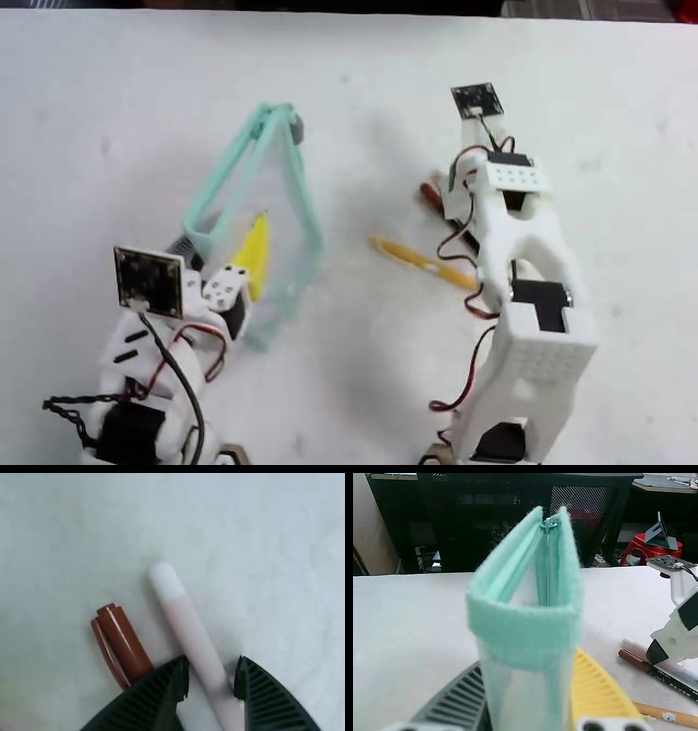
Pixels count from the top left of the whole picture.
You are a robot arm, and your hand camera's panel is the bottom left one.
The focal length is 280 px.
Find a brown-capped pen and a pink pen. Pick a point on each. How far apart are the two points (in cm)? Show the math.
Brown-capped pen: at (121, 641), depth ≈ 12.8 cm
Pink pen: at (187, 629), depth ≈ 12.9 cm
Difference in the image plane ≈ 3.0 cm
Depth difference = 12.9 - 12.8 = 0.1 cm
Total distance = √(difference in the image plane² + depth difference²) = √(3.0² + 0.1²) = 3.0 cm
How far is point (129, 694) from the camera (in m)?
0.101
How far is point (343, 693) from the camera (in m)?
0.142
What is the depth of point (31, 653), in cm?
13.0
